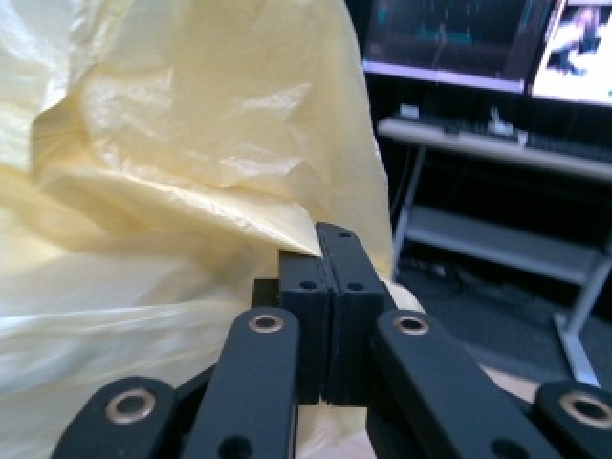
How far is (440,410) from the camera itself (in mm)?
53

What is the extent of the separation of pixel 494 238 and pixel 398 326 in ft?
6.064

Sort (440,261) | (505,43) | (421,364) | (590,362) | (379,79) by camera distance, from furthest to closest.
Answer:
1. (440,261)
2. (379,79)
3. (590,362)
4. (505,43)
5. (421,364)

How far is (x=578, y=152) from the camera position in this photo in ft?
4.511

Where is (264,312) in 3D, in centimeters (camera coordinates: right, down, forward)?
(-0.7, 1.5, 7.3)

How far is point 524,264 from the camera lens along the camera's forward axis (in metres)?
1.716

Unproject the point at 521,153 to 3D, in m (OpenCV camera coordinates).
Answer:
(0.651, -0.230, 1.303)

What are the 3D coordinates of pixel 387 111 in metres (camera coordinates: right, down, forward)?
(0.368, -0.538, 1.928)

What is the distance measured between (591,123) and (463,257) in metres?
0.769

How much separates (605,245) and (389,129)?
0.951 meters

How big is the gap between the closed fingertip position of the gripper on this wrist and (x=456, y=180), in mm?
1824

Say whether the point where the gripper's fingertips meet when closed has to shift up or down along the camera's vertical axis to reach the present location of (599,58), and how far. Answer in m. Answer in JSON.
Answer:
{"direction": "up", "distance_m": 0.568}

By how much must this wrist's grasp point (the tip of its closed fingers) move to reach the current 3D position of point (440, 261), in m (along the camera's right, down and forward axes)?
(0.663, 0.150, 1.999)

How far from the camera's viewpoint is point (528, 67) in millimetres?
1516

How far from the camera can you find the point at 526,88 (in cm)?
153.7

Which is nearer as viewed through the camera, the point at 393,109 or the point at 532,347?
the point at 532,347

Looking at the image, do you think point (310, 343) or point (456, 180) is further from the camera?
point (456, 180)

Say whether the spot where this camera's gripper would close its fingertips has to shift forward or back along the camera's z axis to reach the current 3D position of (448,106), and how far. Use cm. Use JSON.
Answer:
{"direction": "forward", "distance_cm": 161.4}

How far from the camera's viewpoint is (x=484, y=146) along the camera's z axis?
4.367 ft

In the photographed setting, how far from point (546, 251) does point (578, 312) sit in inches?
10.40

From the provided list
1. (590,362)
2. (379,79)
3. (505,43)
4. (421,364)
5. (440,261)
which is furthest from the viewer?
(440,261)

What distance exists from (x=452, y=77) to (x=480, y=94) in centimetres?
15.5

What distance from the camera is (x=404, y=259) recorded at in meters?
2.032

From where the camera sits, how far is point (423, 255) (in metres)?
2.117

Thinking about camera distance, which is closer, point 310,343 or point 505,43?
point 310,343

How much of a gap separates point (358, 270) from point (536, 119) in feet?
5.967

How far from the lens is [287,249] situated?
0.345ft
